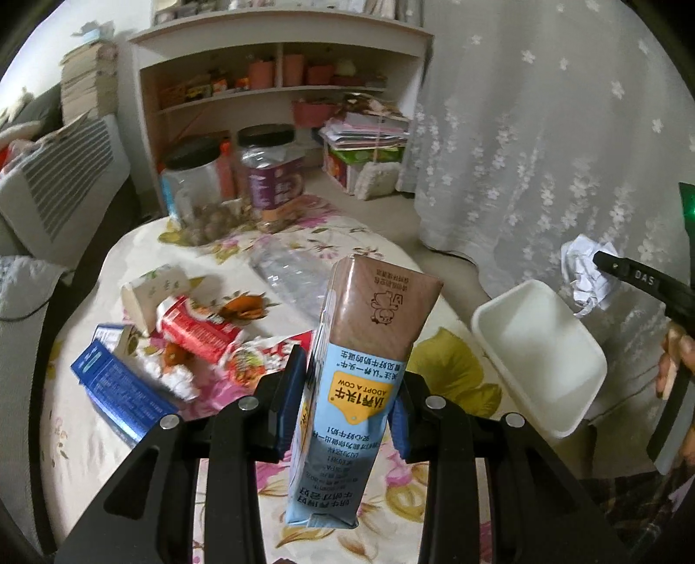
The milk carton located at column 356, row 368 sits 8 cm from the camera.
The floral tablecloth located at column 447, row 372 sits 27 cm from the camera.
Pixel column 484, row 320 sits 35 cm from the camera.
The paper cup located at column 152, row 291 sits 24 cm from the camera.
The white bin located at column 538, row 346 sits 41 cm from the camera.
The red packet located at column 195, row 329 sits 24 cm from the camera.
